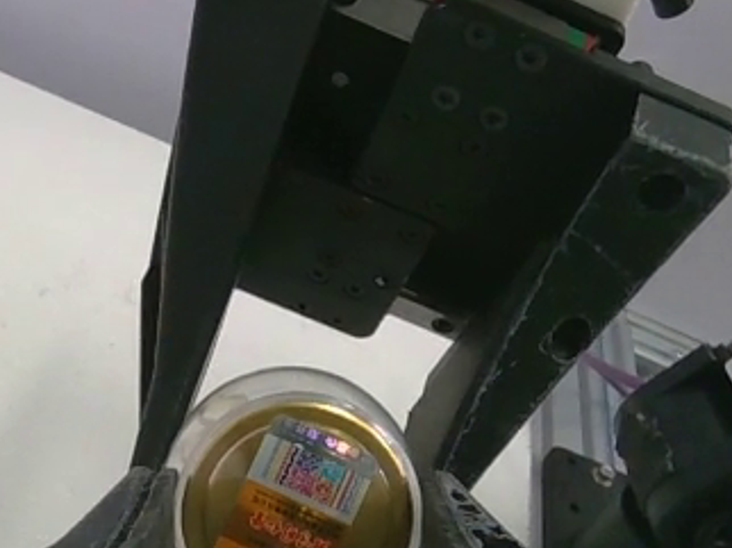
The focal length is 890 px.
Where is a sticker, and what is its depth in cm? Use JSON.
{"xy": [308, 483], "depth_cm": 13.9}
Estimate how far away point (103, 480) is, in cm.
42.0
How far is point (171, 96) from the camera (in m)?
0.67
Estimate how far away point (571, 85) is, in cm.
16.1
